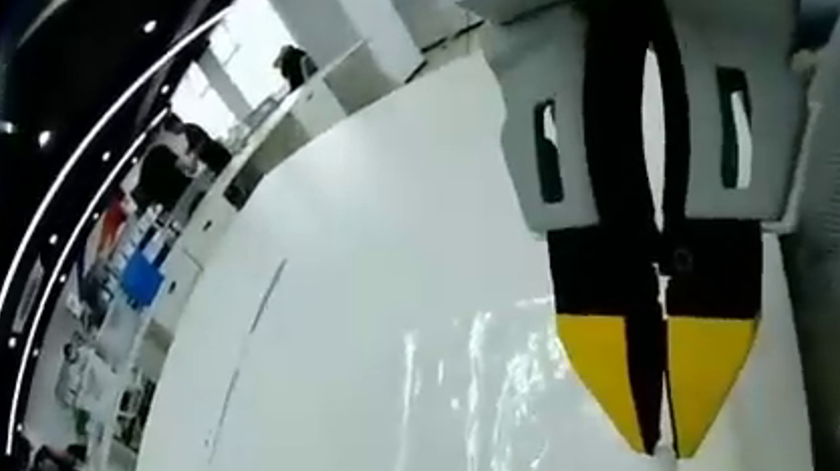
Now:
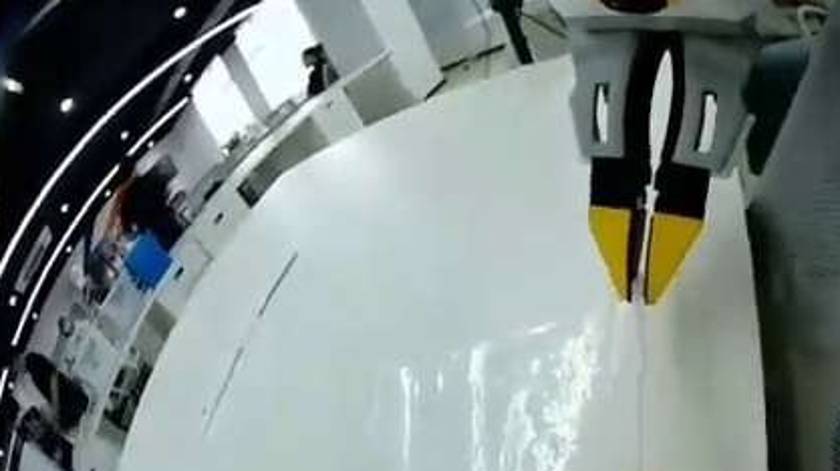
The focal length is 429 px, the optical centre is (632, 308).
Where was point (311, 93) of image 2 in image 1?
[291, 87]
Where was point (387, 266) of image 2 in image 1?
[378, 262]
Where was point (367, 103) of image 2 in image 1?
[348, 92]
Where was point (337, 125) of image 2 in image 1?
[319, 117]
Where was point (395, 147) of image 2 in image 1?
[378, 135]
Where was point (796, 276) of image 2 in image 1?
[814, 246]
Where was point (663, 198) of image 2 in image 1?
moved
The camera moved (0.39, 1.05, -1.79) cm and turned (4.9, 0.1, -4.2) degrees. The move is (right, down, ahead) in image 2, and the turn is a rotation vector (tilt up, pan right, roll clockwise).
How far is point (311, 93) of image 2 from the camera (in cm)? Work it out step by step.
Same point in image 1: (291, 87)
Lens distortion: too large to triangulate
Depth by eye: about 310.4 cm
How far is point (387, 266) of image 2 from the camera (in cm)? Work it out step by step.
Same point in image 1: (378, 262)
Lens distortion: too large to triangulate
Depth by eye: about 36.4 cm
